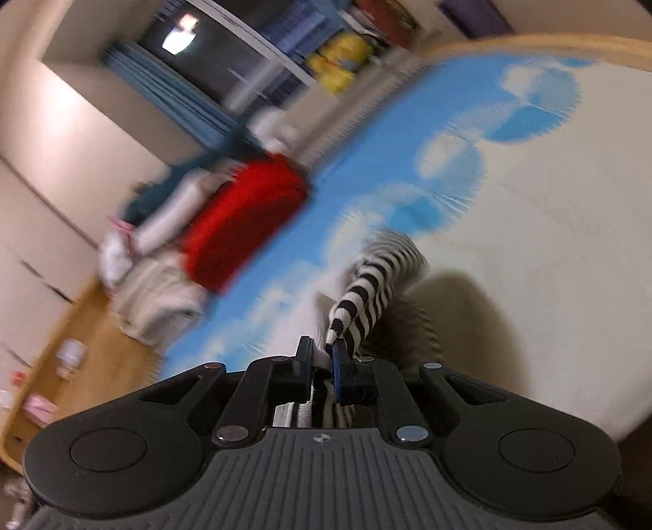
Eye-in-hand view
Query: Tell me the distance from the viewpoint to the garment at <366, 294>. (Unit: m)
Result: 0.146 m
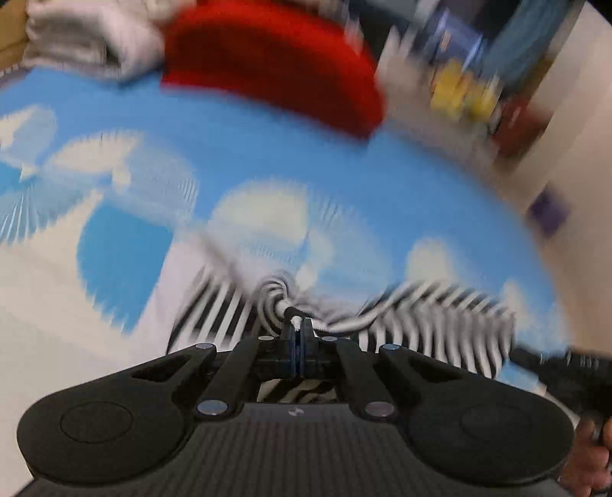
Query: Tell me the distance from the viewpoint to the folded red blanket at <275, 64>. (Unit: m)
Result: 0.523 m
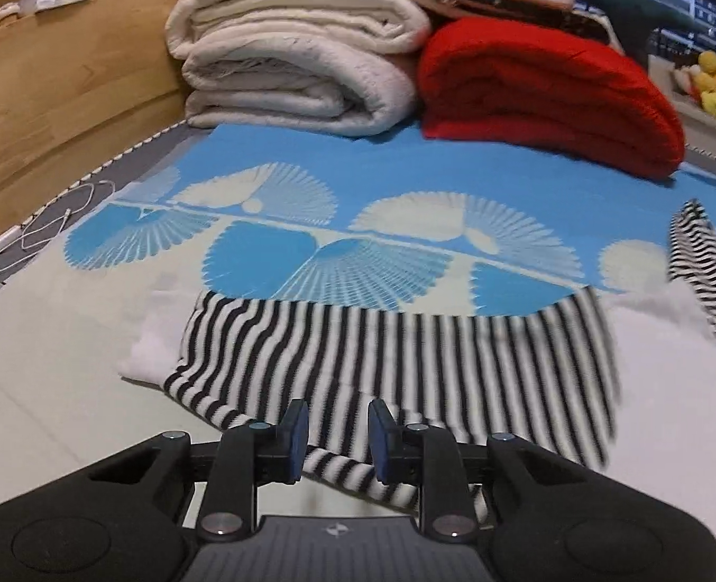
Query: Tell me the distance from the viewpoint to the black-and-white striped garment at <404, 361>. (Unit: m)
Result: 0.304 m
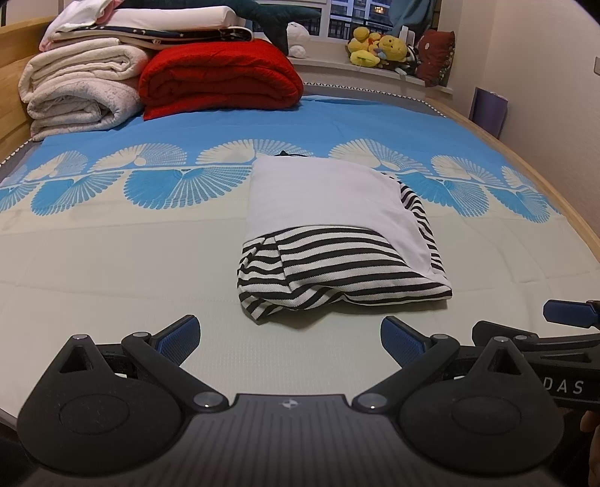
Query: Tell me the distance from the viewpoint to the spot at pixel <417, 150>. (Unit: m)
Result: 0.722 m
